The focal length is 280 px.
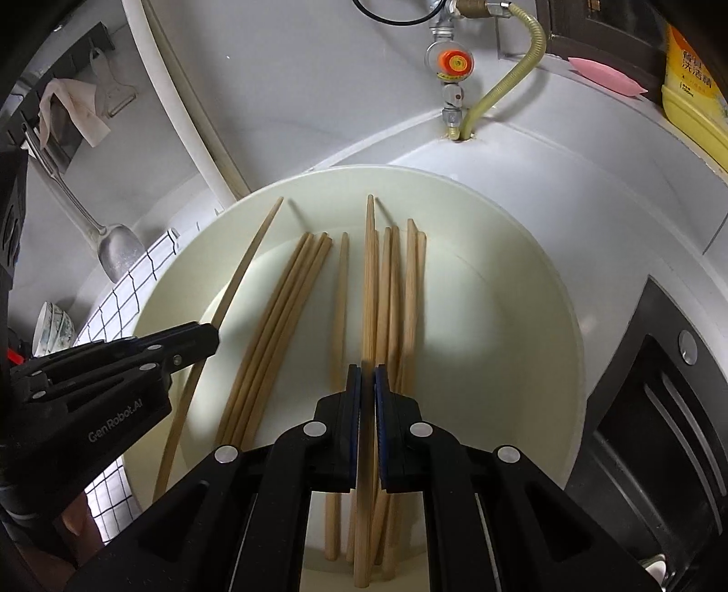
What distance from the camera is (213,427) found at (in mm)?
174

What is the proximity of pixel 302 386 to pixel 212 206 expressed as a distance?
368mm

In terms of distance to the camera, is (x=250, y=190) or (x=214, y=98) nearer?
(x=214, y=98)

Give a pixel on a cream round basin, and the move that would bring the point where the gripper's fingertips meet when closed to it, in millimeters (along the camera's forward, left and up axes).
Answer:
(546, 292), offset (-6, -93, 46)

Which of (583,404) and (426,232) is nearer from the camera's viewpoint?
(583,404)

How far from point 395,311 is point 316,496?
12.8cm

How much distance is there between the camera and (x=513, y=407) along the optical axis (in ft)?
0.455

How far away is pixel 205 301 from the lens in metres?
0.227

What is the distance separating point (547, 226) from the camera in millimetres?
230

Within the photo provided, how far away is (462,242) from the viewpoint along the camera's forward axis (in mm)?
189

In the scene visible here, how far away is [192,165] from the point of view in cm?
38.5

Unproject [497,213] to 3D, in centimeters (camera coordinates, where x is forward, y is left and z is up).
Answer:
(14.6, -7.8, 5.7)

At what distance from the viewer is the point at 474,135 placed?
0.326 m

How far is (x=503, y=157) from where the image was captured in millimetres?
297

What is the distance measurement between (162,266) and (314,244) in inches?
10.12

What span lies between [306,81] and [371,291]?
0.734 ft

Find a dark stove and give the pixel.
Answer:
(660, 410)

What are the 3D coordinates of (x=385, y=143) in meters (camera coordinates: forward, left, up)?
(0.302, -0.025, 0.206)

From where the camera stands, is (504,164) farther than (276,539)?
Yes
